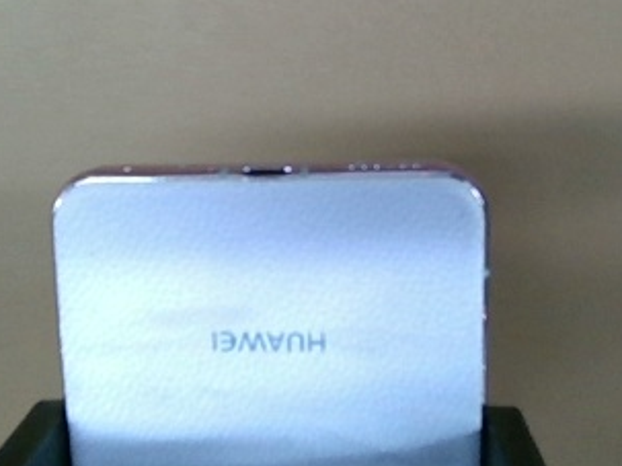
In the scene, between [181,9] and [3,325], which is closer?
[181,9]

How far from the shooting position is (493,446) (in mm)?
140

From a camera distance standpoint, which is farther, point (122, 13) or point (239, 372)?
point (122, 13)

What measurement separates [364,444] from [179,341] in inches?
1.48

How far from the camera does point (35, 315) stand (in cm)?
27.8

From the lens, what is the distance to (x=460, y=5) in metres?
0.25

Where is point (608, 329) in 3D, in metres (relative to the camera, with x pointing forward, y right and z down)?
(0.280, 0.105, 0.033)

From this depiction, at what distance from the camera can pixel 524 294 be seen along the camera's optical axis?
0.907 ft

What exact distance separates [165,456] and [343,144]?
13.8 centimetres

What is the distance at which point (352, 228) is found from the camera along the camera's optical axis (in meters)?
0.14

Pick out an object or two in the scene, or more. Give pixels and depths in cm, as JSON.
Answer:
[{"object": "pale lavender-white phone", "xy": [271, 391], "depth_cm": 14.4}]

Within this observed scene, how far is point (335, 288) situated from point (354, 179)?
0.063ft

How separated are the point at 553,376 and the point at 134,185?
19.6cm

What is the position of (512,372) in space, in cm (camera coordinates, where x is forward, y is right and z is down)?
(28.4, 7.1, 4.9)

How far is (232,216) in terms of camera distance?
0.14 m

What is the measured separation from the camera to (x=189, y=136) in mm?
261

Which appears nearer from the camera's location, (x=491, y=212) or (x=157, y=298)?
(x=157, y=298)

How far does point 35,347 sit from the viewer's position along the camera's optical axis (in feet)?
0.92
